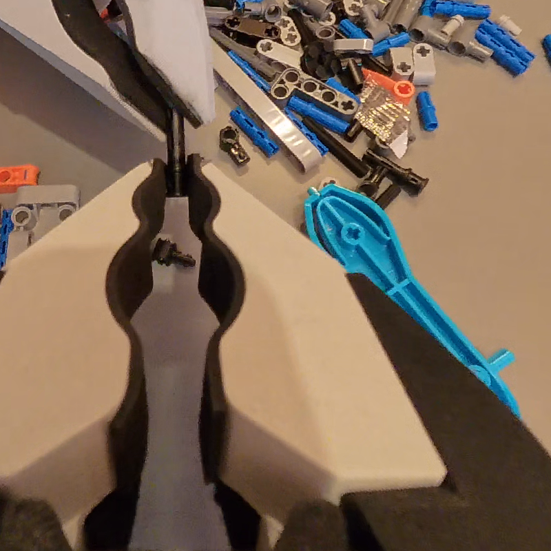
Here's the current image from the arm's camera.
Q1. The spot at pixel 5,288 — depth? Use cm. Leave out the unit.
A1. 8.4

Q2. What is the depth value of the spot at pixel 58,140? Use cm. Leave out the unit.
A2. 20.2

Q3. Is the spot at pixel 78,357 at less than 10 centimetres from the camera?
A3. Yes

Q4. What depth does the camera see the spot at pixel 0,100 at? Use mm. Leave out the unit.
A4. 204

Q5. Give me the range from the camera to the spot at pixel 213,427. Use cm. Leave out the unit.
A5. 7.8

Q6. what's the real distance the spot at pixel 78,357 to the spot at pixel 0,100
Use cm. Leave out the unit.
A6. 17.5

